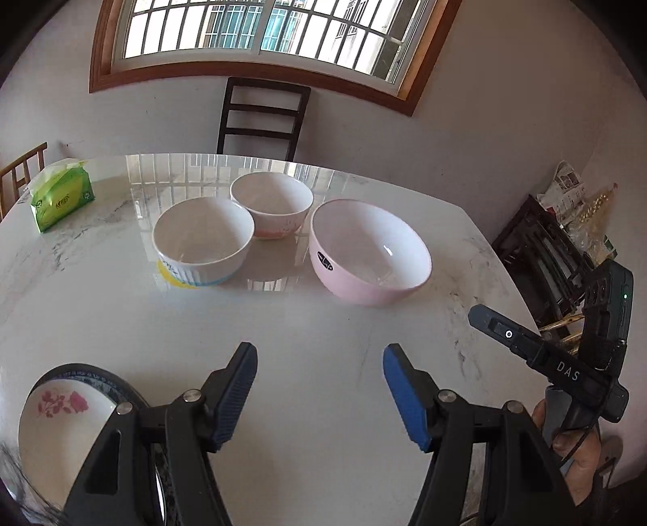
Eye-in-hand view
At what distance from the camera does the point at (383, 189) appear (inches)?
That's 21.6 inches.
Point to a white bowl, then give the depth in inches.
(271, 206), 14.2 inches
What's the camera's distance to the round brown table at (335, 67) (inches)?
I can't find the round brown table in this picture.
